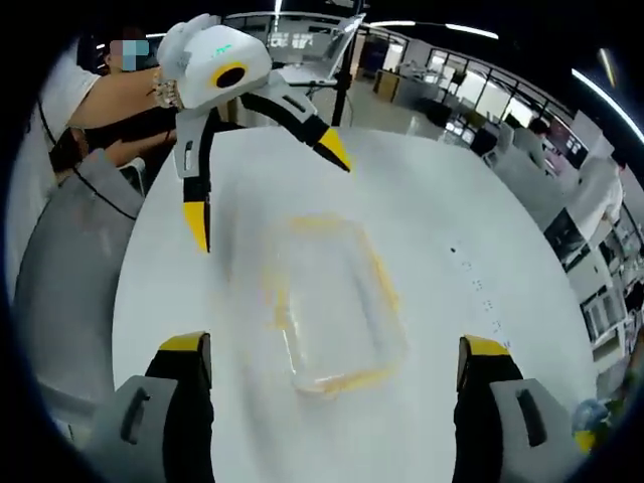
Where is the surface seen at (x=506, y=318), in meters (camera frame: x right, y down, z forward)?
(0.326, 0.135, 0.276)

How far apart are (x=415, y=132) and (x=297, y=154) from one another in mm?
3156

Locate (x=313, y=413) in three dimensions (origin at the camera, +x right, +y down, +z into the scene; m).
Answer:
(-0.018, 0.179, 0.176)

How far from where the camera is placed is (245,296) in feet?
0.80

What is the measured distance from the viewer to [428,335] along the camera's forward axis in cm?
24.8

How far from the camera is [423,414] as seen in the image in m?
0.18

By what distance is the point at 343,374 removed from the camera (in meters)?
0.21

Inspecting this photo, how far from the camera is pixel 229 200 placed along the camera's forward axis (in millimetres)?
336

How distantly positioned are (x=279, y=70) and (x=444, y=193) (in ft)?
2.30

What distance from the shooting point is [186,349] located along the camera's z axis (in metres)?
0.07

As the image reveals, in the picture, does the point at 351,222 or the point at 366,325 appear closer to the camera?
the point at 366,325

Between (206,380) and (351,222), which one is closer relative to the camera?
(206,380)

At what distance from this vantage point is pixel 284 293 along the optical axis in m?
0.26

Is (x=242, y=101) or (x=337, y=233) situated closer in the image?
(x=242, y=101)

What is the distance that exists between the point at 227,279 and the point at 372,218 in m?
0.25

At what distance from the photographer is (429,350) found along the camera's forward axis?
0.23m

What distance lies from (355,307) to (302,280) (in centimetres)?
7.7
